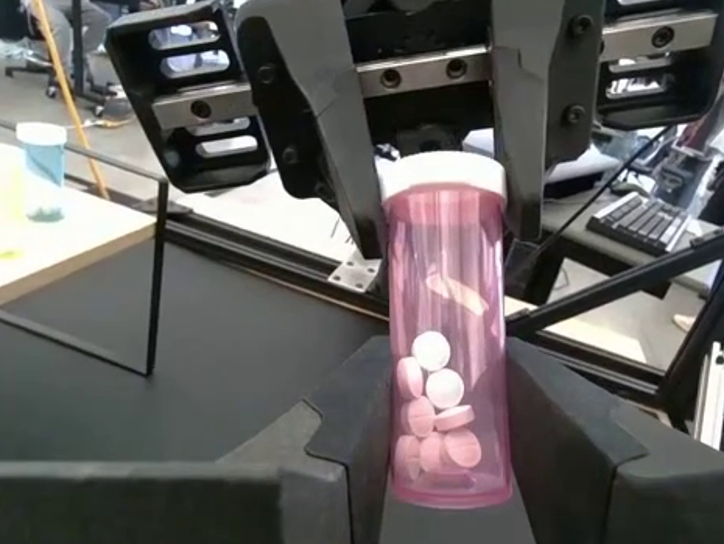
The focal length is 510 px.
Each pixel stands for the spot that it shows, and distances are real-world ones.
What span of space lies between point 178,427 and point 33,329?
0.179m

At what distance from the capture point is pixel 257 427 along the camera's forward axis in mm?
424

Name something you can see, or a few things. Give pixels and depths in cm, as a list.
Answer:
- pink pill bottle (447, 329): 9.3 cm

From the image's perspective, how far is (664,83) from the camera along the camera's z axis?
0.164 metres

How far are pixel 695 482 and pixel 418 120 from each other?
0.146 meters

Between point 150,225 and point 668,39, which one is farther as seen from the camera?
point 150,225

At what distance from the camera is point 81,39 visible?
3999 mm

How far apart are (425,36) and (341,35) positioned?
0.035m

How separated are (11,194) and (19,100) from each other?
4468 mm

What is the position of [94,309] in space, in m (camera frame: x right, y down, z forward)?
(-0.269, 0.038, 0.521)

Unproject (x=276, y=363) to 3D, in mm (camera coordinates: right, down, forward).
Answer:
(-84, 91, 505)

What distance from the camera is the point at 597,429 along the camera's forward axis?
0.208ft

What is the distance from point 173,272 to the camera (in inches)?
24.24

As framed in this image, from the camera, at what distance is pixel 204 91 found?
0.535 ft

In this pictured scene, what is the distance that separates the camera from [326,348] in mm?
544

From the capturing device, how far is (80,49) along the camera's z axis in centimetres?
403.1

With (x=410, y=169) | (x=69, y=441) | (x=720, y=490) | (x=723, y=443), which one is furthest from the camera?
(x=723, y=443)

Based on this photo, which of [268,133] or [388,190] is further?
[268,133]
